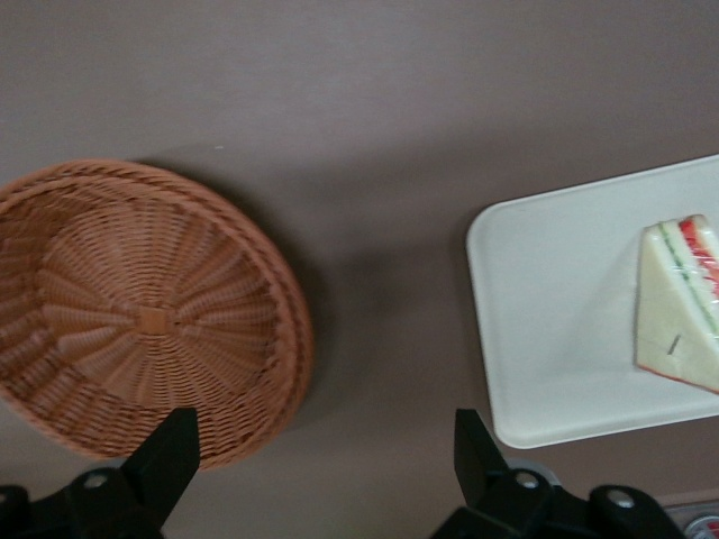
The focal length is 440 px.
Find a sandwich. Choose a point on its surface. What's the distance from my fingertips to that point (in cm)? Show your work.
Where the fingertips would meet: at (330, 414), depth ≈ 16.3 cm
Sandwich: at (681, 302), depth ≈ 36.1 cm
Ahead = object depth - fingertip depth = 36.1 - 16.3 = 19.8 cm
Right of the fingertips ≈ 27.8 cm
Down from the fingertips ≈ -3.0 cm
Distance = sqrt(ahead^2 + right^2 + down^2) = sqrt(19.8^2 + 27.8^2 + (-3.0)^2) = 34.3 cm
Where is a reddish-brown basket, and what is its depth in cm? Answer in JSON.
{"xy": [145, 314], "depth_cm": 39.4}
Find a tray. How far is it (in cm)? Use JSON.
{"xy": [551, 314], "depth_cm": 40.7}
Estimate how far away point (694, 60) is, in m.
0.329
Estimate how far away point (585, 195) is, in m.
0.366
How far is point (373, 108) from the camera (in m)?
0.344
